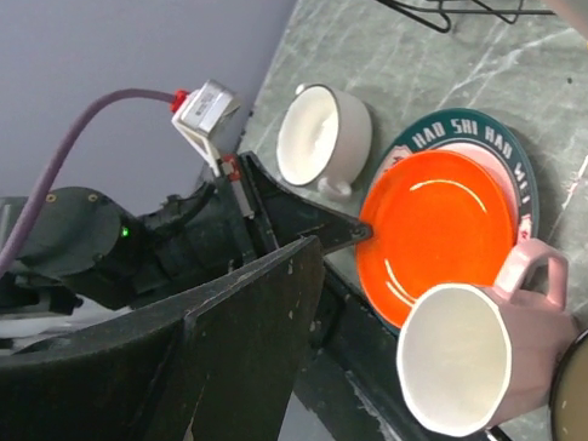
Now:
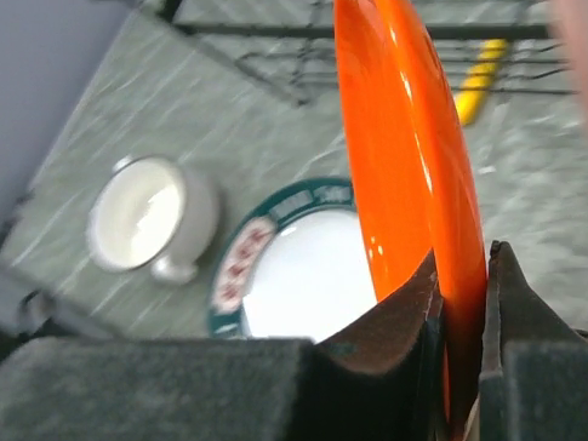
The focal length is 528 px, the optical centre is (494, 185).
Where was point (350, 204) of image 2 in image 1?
[481, 138]
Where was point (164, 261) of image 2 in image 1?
[325, 181]
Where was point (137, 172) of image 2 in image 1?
[309, 98]
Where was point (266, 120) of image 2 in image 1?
[416, 47]
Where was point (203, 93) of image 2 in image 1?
[368, 21]
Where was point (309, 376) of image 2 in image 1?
on the gripper
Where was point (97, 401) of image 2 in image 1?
on the gripper
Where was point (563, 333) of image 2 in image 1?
on the gripper
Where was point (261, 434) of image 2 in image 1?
on the gripper
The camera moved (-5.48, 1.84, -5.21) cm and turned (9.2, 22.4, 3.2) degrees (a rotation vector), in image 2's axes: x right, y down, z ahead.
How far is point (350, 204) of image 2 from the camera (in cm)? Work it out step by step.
Same point in image 1: (481, 138)
Lens distortion: small
With the camera's turn undone = (481, 138) rotated by (-9.2, -22.4, -3.2) degrees = (260, 231)
Shift in x = 260 − 350 = -90 px
Pixels from centre = 260 − 494 = -234 px
Depth = (focal length × move right − pixels from centre × move ahead) ÷ shift = (528 × (-5.48) − (-234) × (-5.21)) ÷ (-90) = (-2893.44 − 1219.14) ÷ (-90) = -4112.58 ÷ (-90) = 45.7 cm
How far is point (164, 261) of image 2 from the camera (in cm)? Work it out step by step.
Same point in image 1: (325, 181)
Lens distortion: small
With the camera's turn undone = (325, 181) rotated by (-9.2, -22.4, -3.2) degrees = (46, 296)
Shift in x = 46 − 164 = -118 px
Pixels from centre = 46 − 494 = -448 px
Depth = (focal length × move right − pixels from centre × move ahead) ÷ shift = (528 × (-5.48) − (-448) × (-5.21)) ÷ (-118) = (-2893.44 − 2334.08) ÷ (-118) = -5227.52 ÷ (-118) = 44.3 cm
